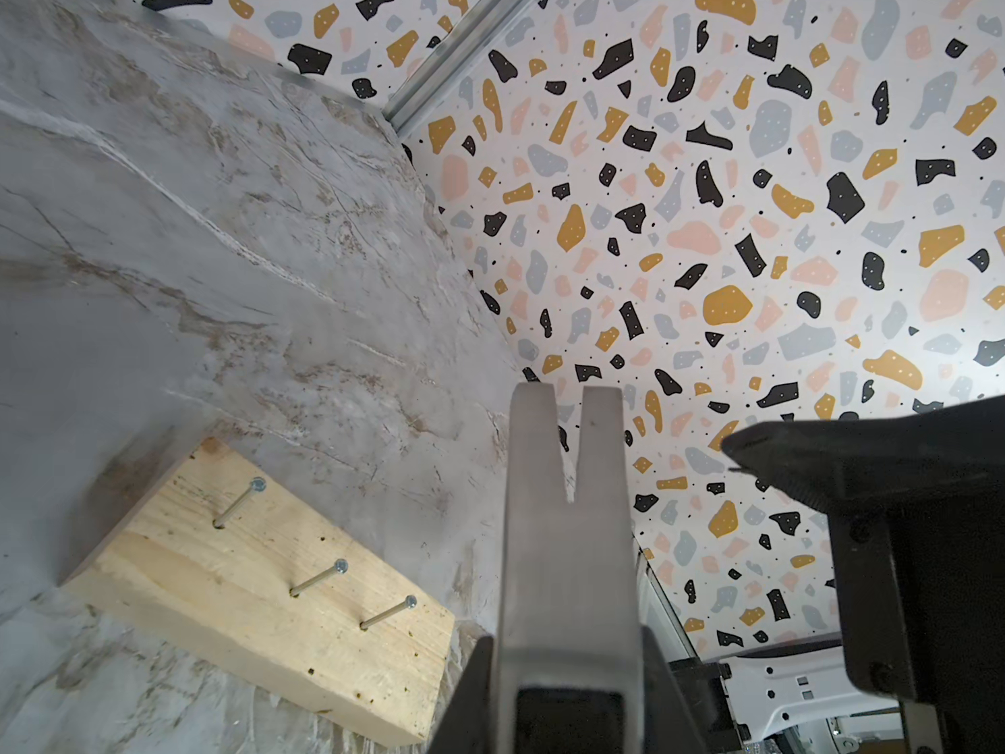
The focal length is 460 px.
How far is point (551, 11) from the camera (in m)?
0.61
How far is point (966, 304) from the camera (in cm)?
59.3
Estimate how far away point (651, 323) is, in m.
0.70
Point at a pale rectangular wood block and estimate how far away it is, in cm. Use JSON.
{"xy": [218, 595], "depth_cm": 21.9}
